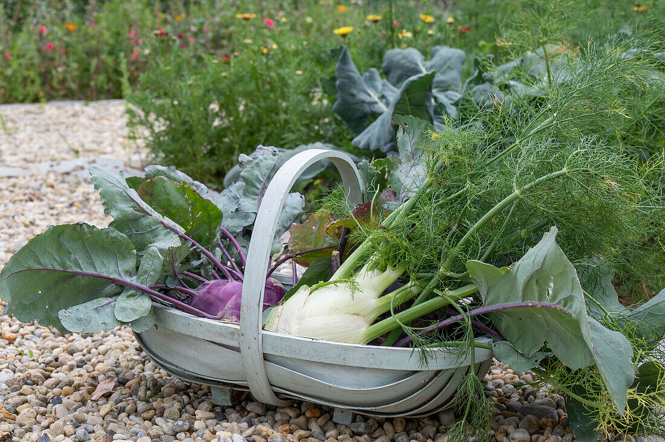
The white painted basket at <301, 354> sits 93 cm from the camera.
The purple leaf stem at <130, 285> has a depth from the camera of 101 cm.
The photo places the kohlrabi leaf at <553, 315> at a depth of 87 cm.
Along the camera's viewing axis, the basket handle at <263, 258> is 93 cm out.
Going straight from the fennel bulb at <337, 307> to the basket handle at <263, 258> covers 11 cm.
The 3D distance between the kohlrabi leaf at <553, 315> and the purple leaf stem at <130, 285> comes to 49 cm.
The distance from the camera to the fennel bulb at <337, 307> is 97 cm.
